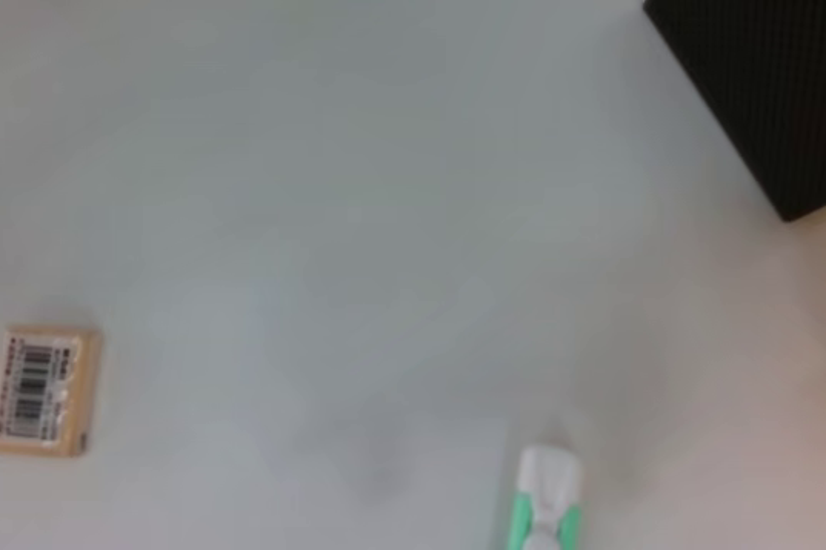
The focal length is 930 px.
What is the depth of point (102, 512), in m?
0.24
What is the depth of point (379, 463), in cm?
23.7
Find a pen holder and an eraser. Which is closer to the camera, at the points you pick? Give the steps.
Pen holder: at (763, 13), depth ≈ 20.6 cm
Eraser: at (43, 390), depth ≈ 23.5 cm
Comparison: 20.6 < 23.5
Answer: pen holder
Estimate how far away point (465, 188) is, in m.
0.25
